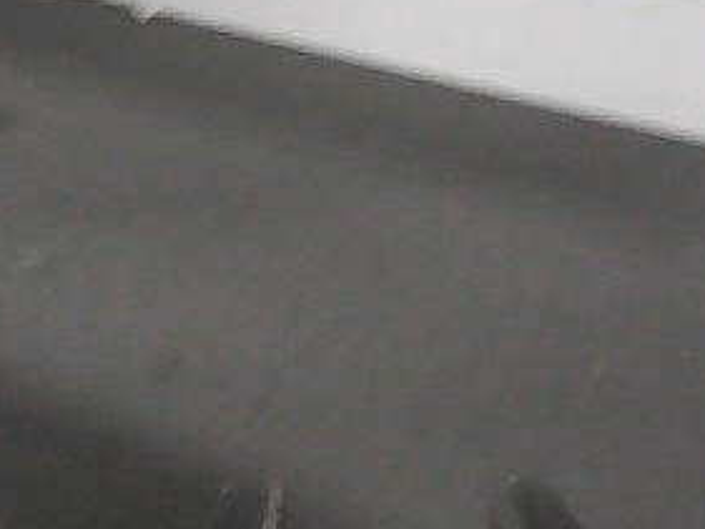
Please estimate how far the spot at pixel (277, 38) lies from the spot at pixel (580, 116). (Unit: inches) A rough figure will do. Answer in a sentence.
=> The 3D distance between the spot at pixel (277, 38) and the spot at pixel (580, 116) comes to 11 in.
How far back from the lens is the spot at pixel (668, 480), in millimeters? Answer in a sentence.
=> From where the picture was taken, the spot at pixel (668, 480) is about 512 mm away.
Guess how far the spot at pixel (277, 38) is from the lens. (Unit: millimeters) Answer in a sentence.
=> The depth of the spot at pixel (277, 38) is 1003 mm.
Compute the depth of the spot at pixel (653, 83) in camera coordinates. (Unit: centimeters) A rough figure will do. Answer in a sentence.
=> From the lens, the spot at pixel (653, 83) is about 85 cm away.
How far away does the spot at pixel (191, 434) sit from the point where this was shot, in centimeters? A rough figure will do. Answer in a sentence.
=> Measured from the camera, the spot at pixel (191, 434) is 53 cm away.
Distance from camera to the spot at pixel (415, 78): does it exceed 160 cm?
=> Nope
